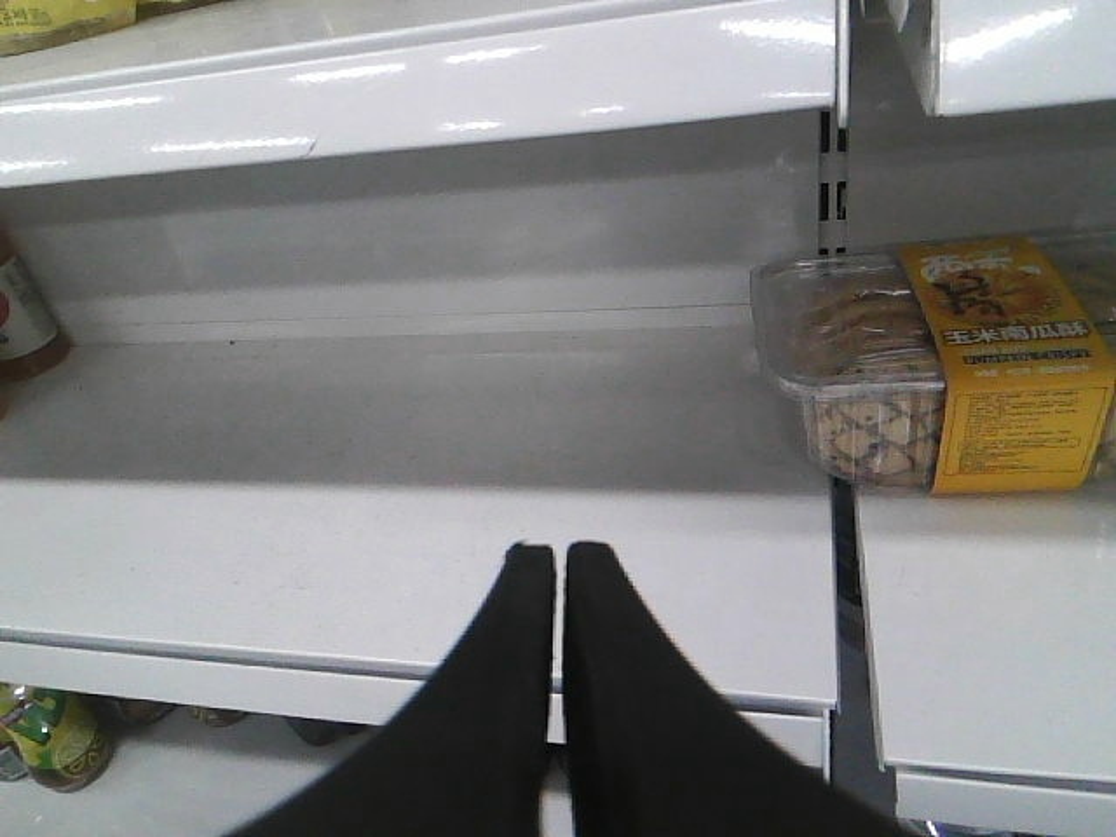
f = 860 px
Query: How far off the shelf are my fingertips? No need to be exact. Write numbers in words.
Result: twenty-five centimetres
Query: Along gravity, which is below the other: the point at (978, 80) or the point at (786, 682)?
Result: the point at (786, 682)
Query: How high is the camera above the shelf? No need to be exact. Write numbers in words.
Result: thirty-four centimetres
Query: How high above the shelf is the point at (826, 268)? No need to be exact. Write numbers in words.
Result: nine centimetres
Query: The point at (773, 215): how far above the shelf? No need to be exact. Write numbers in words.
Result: nine centimetres
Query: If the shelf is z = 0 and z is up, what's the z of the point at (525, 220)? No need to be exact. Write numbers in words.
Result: ten centimetres
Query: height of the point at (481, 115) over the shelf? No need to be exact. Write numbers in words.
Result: twenty-seven centimetres
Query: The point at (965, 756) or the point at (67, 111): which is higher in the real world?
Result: the point at (67, 111)
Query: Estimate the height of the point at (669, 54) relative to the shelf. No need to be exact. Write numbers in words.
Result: twenty-eight centimetres
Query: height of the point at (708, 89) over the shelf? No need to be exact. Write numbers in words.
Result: twenty-seven centimetres
